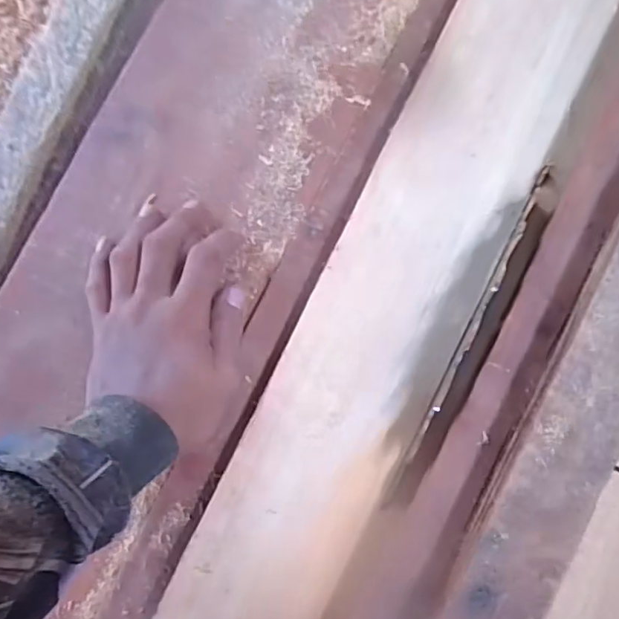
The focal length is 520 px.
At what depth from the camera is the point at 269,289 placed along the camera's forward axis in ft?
1.195

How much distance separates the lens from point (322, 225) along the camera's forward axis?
1.220ft

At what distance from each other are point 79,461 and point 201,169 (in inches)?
8.70

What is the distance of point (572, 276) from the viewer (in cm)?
28.9

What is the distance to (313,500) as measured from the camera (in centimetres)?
30.6

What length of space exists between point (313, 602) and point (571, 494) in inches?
6.44

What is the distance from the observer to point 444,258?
0.334 m

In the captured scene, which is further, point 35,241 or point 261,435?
point 35,241

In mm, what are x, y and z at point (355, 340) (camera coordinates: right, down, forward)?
(30, 22, 327)

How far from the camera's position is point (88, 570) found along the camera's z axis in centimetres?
33.1

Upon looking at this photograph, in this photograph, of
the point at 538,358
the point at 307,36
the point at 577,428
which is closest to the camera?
the point at 577,428

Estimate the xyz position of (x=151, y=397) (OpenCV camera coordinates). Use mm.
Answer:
(-90, 54, 313)

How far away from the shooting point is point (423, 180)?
1.150 ft

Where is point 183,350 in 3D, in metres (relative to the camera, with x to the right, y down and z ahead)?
(-0.073, 0.028, 0.322)

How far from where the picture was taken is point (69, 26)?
1.591ft

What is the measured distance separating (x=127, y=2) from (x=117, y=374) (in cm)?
32.9

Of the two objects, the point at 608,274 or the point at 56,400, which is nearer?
the point at 608,274

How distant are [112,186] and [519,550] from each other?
13.96 inches

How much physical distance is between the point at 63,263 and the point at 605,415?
14.10 inches

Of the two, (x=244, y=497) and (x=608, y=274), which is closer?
(x=608, y=274)

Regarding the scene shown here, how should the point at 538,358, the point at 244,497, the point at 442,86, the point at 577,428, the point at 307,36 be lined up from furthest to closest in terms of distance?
1. the point at 307,36
2. the point at 442,86
3. the point at 244,497
4. the point at 538,358
5. the point at 577,428

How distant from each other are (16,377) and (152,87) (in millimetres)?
223

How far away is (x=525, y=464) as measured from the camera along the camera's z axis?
0.241m
